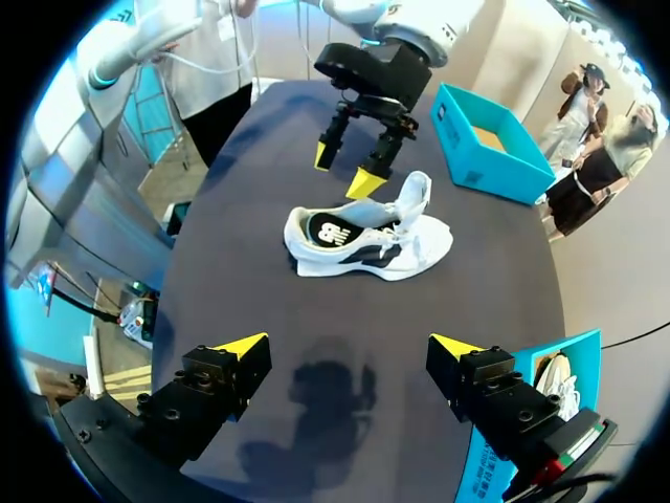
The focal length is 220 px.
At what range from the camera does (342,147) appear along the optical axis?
0.516 m

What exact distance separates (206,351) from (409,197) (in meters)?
0.302

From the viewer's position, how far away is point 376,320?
35.4 centimetres

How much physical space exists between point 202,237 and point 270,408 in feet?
1.181

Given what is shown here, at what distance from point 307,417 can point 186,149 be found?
2.441 metres

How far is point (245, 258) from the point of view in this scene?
15.06 inches

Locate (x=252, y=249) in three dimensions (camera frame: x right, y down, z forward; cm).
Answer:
(-18.3, -1.5, 39.1)

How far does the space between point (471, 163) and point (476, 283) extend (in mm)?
270

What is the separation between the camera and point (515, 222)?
46.3 cm

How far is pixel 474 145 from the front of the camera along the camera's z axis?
37.9 centimetres

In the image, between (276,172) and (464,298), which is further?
(276,172)

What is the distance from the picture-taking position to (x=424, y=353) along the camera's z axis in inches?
13.15

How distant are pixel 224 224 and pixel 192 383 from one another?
43.0 cm

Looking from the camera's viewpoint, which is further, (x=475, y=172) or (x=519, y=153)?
(x=519, y=153)

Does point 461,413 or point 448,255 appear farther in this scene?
point 448,255

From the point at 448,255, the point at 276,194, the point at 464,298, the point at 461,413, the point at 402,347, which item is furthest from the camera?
the point at 276,194

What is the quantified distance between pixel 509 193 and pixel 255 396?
74.5 cm

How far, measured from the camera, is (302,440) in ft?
0.862

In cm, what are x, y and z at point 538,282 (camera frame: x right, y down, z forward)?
(47.4, 6.1, 39.9)

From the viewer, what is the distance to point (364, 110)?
20.3 cm

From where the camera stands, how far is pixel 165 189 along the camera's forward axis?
1384 mm

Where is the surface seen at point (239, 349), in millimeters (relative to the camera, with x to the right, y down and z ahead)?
(-45, 38, 77)

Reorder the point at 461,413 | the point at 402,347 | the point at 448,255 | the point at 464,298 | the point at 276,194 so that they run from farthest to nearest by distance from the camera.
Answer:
1. the point at 276,194
2. the point at 448,255
3. the point at 464,298
4. the point at 402,347
5. the point at 461,413
